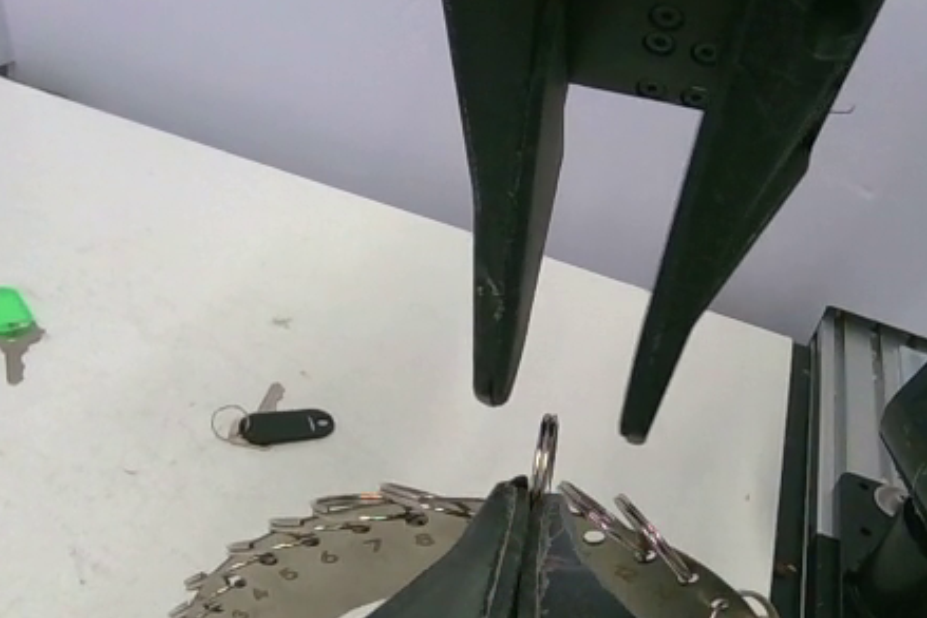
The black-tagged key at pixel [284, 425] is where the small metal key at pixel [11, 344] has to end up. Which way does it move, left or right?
right
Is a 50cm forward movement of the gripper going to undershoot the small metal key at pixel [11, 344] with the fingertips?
no
